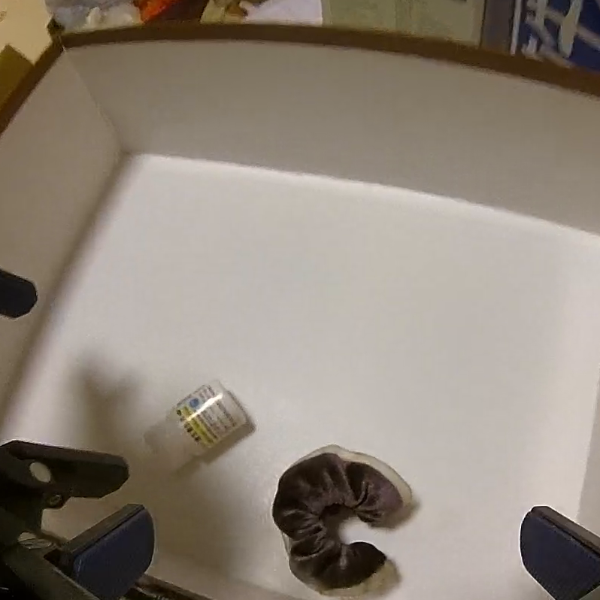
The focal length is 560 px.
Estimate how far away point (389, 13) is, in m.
0.347
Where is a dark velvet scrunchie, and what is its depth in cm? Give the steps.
Pixel: (328, 485)
Edge pixels: (307, 583), (358, 454)
Size in pixels = sqrt((358 - 307)^2 + (583 - 454)^2) = 139 px
Physical size ≈ 6.0 cm
Depth = focal length * physical size / size in pixels = 560 * 6.0 / 139 = 24.2 cm
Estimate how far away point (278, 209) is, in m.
0.334
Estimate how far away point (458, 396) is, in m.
0.284
